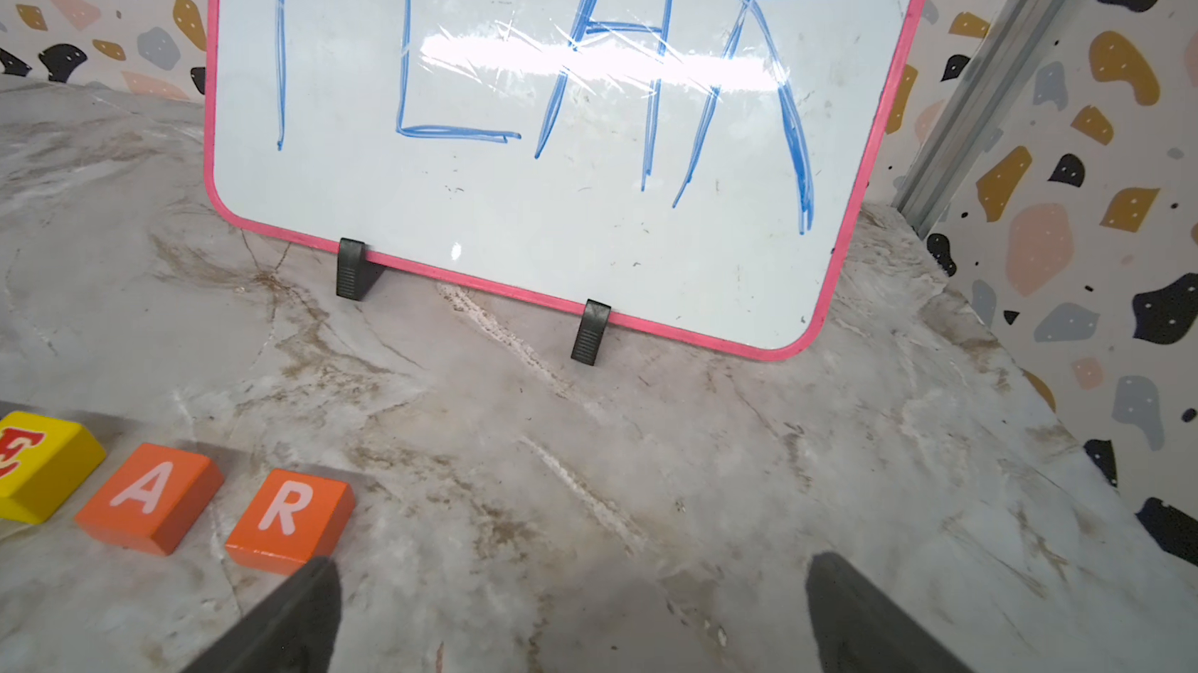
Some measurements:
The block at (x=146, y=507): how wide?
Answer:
1.3 inches
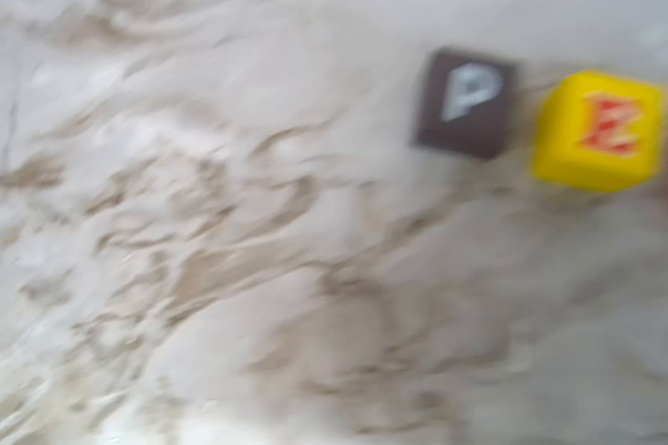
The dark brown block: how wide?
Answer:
1.2 inches
